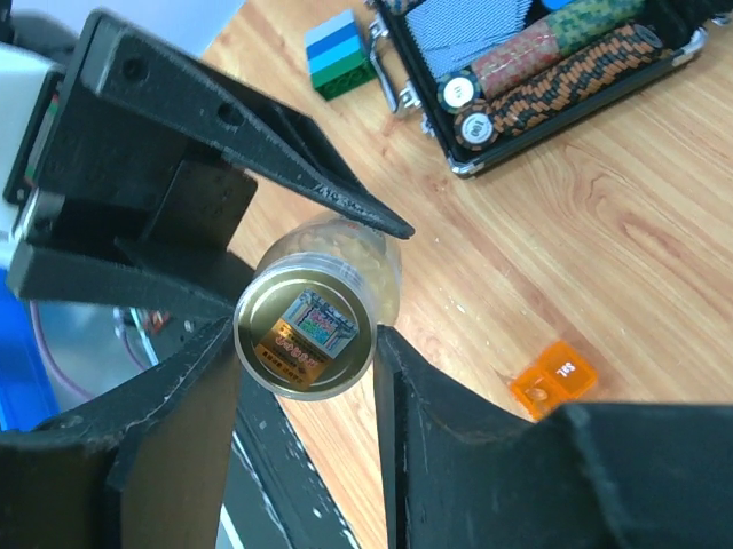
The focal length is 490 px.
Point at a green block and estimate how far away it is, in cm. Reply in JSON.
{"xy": [356, 77], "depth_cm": 53.9}
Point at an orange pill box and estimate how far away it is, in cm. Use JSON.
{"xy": [554, 382], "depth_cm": 37.8}
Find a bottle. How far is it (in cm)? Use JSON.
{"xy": [322, 294], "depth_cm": 13.1}
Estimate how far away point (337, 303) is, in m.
0.13
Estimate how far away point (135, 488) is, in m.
0.07
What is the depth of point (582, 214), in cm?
41.3
